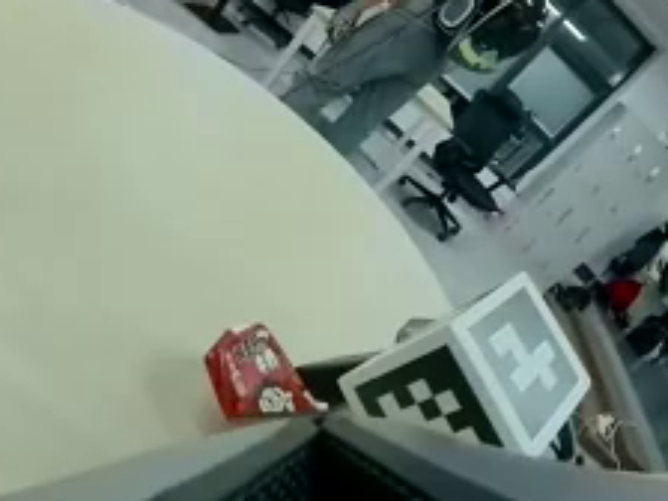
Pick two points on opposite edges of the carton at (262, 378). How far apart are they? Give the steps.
Real size ≈ 6.1 cm
Opposite edges: (220, 407), (289, 360)
Size in the image = √((289 − 220)² + (407 − 360)²) = 83 px
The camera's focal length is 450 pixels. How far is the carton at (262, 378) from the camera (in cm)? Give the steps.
Depth = focal length × real size / size in the image = 450 × 6.1 / 83 = 33.1 cm
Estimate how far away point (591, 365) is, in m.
3.05
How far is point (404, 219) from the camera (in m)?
3.06
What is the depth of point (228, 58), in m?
3.08
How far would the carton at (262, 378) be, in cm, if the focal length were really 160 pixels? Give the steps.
Depth = focal length × real size / size in the image = 160 × 6.1 / 83 = 11.8 cm
